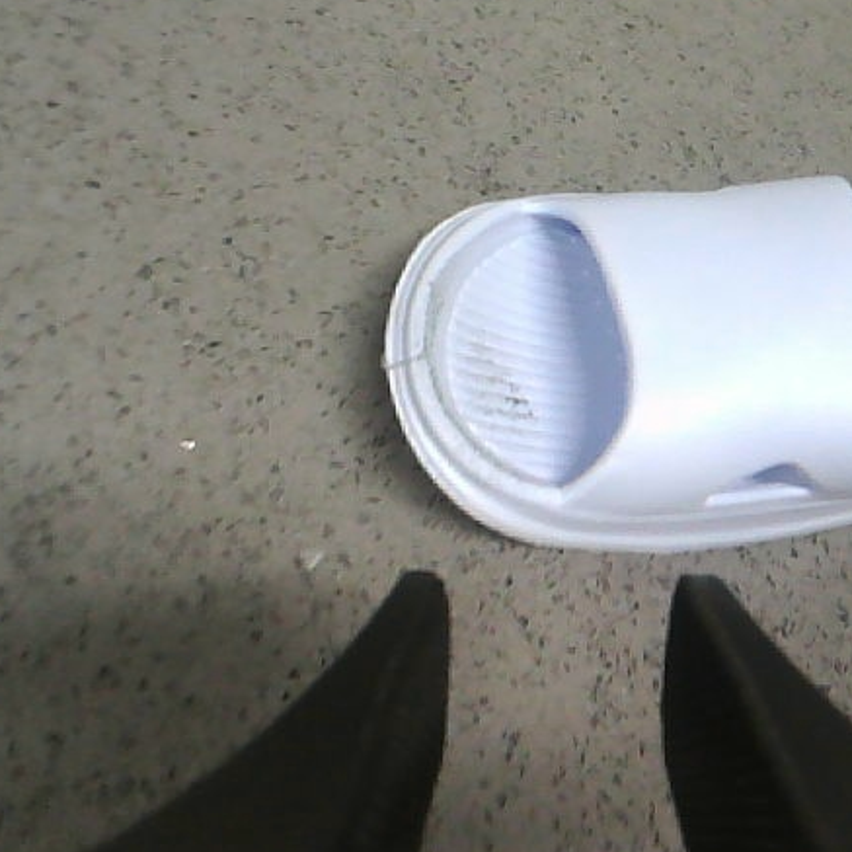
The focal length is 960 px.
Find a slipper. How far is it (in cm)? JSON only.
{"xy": [628, 369], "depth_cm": 21.7}
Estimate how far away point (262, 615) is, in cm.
20.0
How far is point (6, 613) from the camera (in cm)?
18.1
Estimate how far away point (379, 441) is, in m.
0.229
